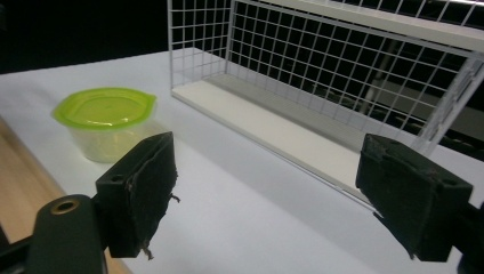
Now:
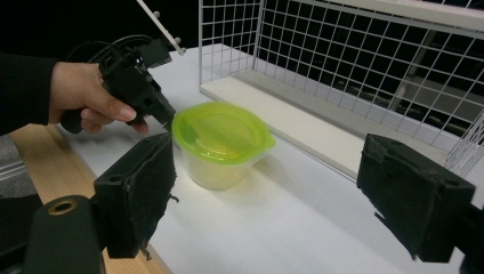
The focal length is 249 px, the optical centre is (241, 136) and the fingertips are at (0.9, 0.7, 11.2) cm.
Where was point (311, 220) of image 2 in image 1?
[279, 219]
